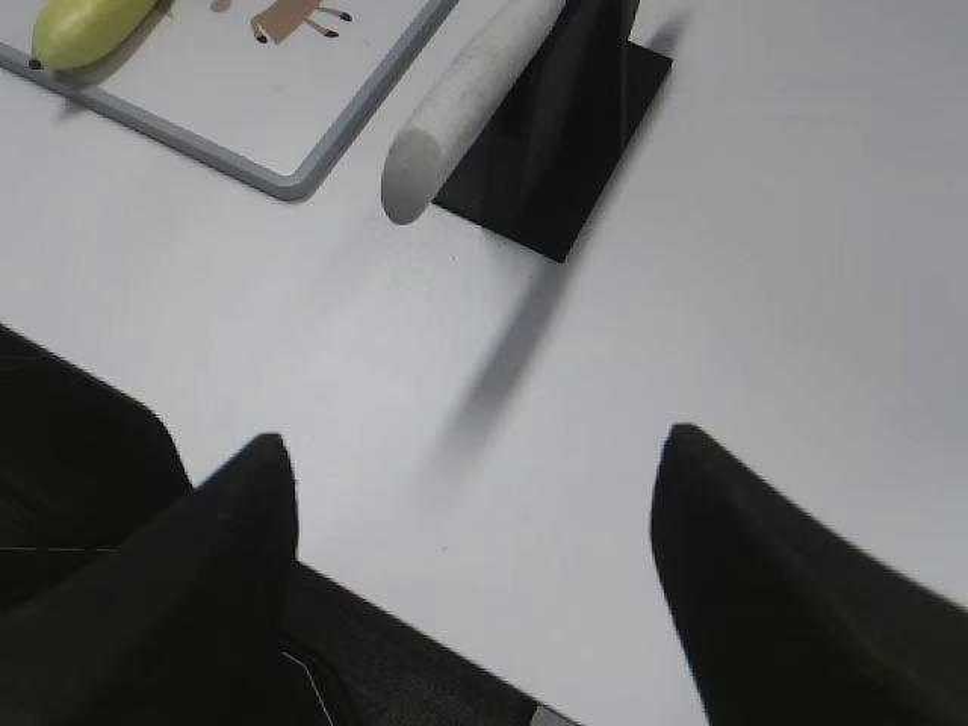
For the fingers to line up with the board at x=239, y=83, the hand should shift one hundred twenty-three millimetres to the left.
Along the tool axis, the board sits beyond the tool tip by three hundred twenty-five millimetres.
